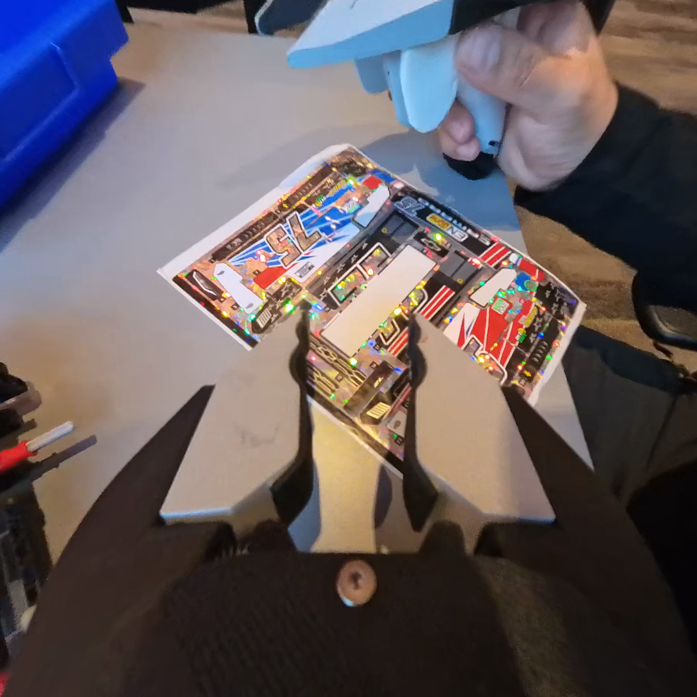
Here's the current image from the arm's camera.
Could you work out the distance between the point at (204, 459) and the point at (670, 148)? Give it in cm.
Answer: 26.3 centimetres
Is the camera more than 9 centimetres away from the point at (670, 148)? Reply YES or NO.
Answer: YES
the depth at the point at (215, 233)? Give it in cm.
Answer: 20.7 centimetres
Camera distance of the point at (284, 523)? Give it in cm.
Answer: 7.6 centimetres
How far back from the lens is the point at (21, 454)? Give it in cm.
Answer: 13.4 centimetres
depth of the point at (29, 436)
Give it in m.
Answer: 0.154 metres
